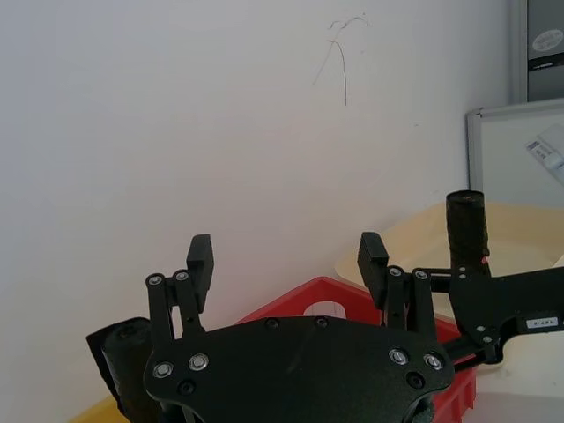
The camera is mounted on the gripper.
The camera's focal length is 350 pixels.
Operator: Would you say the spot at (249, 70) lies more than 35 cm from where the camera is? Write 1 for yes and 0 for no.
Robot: 1
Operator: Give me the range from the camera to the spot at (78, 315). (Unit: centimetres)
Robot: Approx. 39.8 cm.
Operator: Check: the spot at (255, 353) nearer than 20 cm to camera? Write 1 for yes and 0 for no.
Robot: 1
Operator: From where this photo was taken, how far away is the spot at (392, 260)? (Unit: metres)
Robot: Approx. 0.618 m.
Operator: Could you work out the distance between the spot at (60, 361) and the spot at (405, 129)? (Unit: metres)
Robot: Approx. 0.714 m.
